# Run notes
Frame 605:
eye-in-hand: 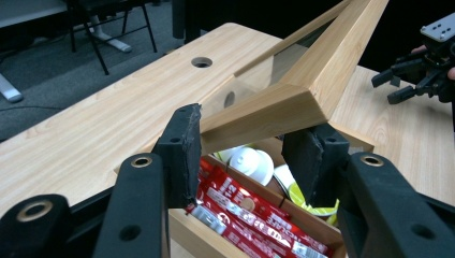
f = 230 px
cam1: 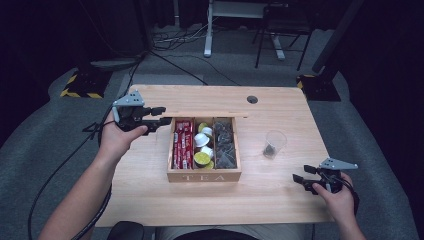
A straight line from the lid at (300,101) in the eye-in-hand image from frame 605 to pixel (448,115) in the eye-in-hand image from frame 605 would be 24 inches long.
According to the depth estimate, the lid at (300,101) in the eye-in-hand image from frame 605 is 3 inches from the camera.
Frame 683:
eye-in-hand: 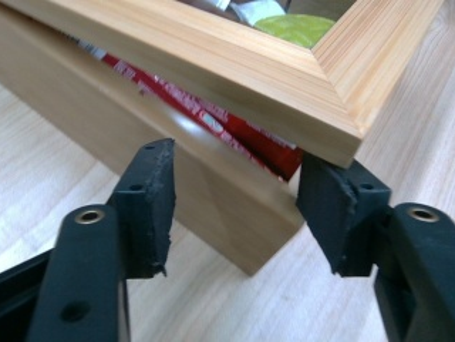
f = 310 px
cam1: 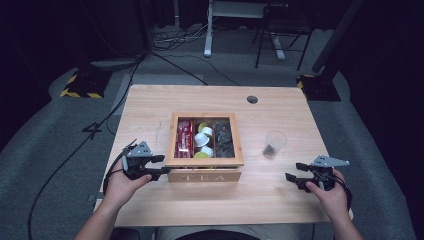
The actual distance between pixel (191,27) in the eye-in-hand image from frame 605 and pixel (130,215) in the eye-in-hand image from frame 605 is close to 63 inches.
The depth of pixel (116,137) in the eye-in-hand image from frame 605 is 14 inches.
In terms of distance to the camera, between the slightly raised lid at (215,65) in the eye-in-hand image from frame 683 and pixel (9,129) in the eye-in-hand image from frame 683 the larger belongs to pixel (9,129) in the eye-in-hand image from frame 683.
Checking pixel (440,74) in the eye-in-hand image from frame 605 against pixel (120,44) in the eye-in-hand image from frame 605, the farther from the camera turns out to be pixel (120,44) in the eye-in-hand image from frame 605.
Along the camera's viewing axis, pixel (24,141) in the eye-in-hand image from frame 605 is 14 inches out.
